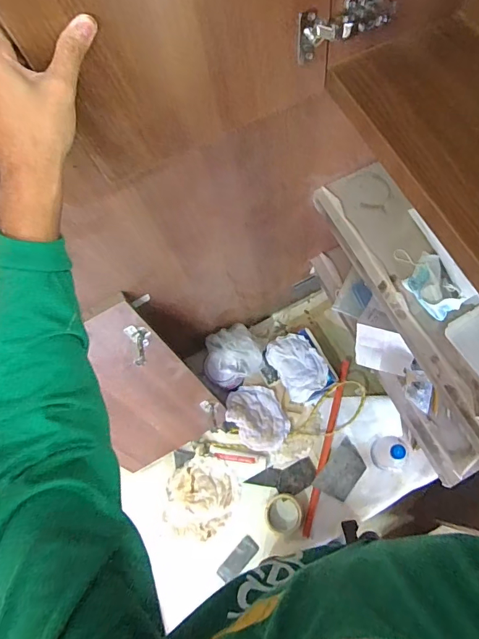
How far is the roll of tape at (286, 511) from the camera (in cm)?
108.8
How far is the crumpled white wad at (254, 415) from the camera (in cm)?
114.6
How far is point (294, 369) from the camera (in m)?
1.154
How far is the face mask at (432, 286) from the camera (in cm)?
75.4
